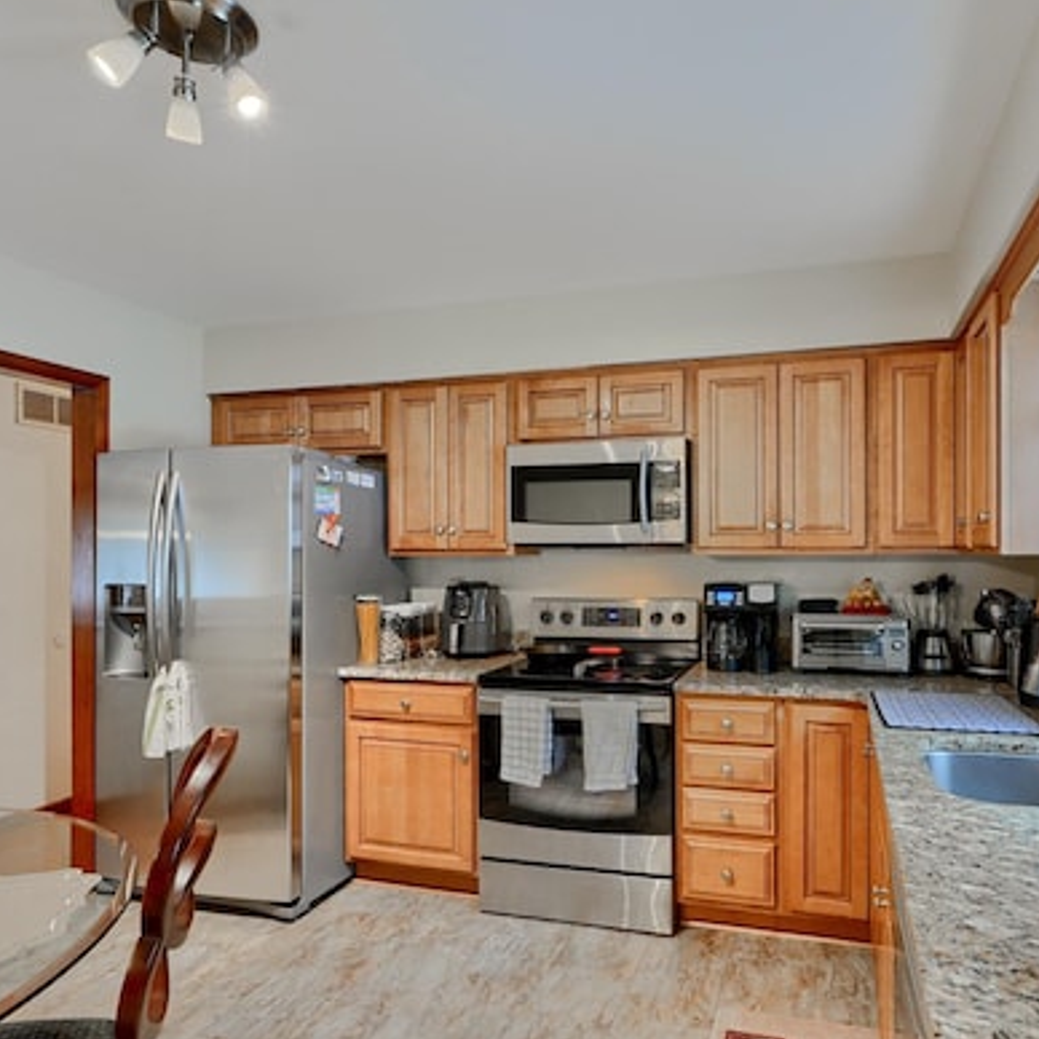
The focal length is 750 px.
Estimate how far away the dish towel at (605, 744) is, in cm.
266.0
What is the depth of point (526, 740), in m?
2.717
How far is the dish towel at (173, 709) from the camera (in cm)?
275.2
